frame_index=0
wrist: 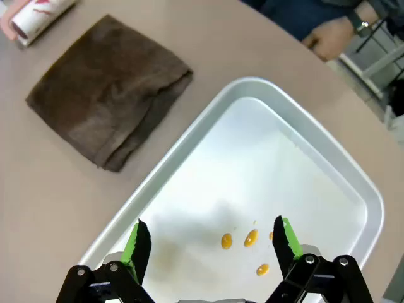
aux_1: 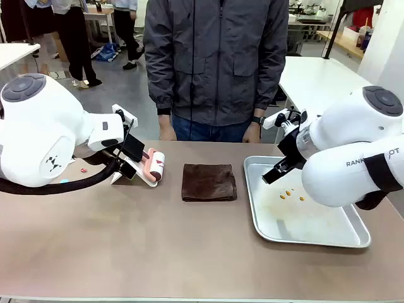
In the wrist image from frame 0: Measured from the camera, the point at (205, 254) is 23.8 cm away.
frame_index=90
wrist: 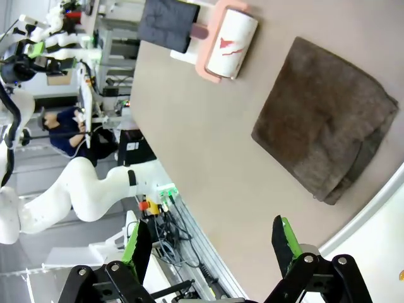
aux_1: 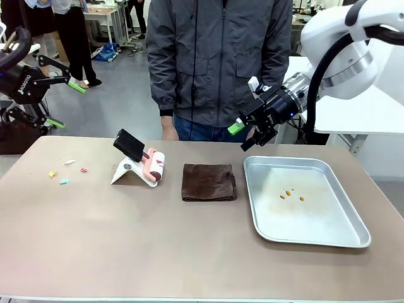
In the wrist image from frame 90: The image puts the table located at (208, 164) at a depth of 47.1 cm.
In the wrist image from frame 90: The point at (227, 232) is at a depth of 44.4 cm.
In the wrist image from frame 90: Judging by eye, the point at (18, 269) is 211.5 cm from the camera.
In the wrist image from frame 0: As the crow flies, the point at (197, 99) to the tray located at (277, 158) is 12.0 cm.
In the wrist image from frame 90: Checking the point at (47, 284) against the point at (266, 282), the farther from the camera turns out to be the point at (47, 284).
